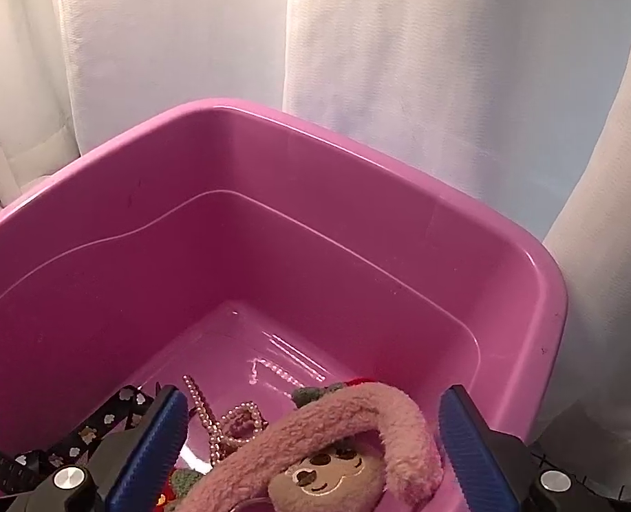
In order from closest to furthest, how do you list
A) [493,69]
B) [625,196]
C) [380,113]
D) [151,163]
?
[625,196], [493,69], [380,113], [151,163]

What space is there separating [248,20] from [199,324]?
25.0cm

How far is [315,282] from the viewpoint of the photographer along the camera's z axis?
29.2 cm

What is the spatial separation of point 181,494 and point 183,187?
0.645ft

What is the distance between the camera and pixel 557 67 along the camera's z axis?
0.15 m

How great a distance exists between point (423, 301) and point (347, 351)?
0.09 metres

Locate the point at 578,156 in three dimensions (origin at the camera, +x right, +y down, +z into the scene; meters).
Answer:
(0.124, -0.050, 0.169)

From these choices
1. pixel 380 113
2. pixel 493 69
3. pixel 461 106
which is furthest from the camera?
pixel 380 113

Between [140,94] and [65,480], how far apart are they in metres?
0.30

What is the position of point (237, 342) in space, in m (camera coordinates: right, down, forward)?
(-0.066, 0.072, 0.344)

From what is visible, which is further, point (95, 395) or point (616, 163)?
point (95, 395)

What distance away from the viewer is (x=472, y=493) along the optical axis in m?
0.08

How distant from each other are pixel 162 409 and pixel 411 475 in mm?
90

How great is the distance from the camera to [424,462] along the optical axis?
0.439ft

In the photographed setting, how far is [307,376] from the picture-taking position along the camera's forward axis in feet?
1.07

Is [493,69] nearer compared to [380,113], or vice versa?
[493,69]

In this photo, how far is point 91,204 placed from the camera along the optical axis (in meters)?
0.22

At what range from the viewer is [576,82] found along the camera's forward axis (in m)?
0.15

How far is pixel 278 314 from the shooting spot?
0.34 m

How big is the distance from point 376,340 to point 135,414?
183 millimetres

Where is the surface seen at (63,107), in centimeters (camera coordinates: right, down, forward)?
(-33.5, -20.7, 47.2)

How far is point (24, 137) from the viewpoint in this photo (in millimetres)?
427

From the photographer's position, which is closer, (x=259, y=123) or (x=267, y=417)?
(x=259, y=123)
